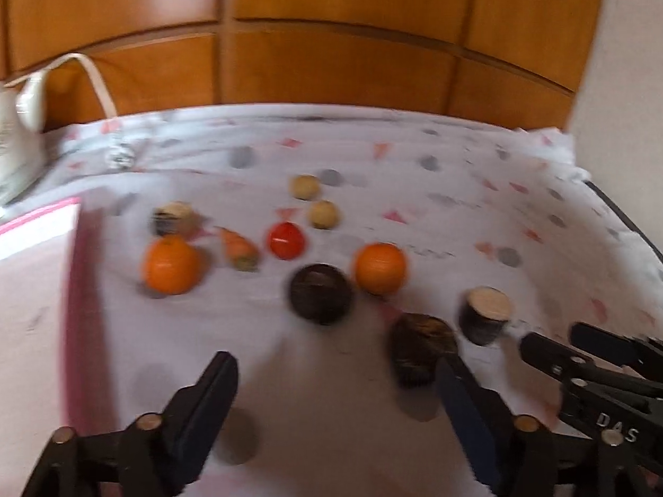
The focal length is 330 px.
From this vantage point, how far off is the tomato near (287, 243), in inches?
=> 9.4 inches
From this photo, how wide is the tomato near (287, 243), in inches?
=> 1.1 inches
